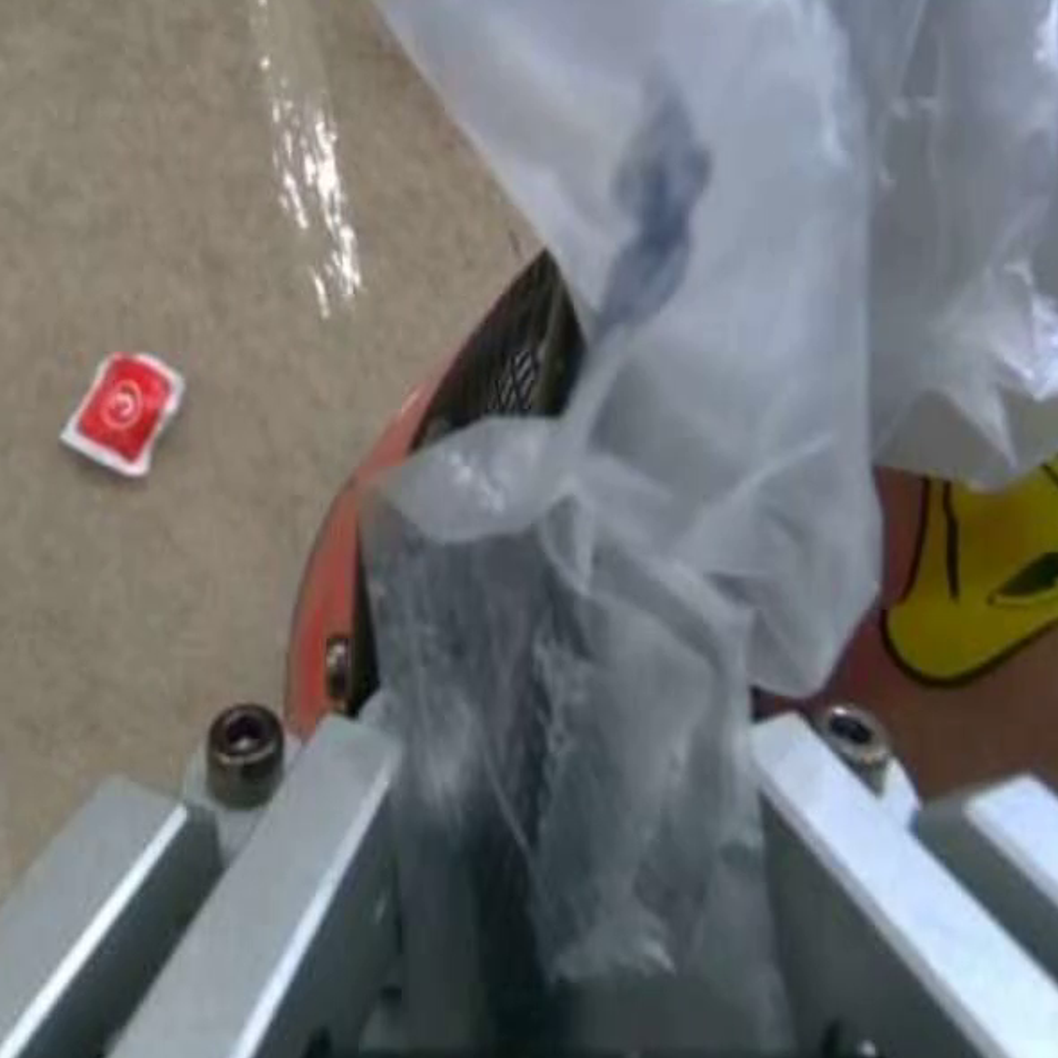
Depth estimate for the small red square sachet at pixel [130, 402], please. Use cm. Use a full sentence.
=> Measured from the camera, the small red square sachet at pixel [130, 402] is 45.5 cm away.
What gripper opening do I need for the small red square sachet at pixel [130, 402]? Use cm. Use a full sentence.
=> To grasp the small red square sachet at pixel [130, 402], the gripper must open about 4.2 cm.
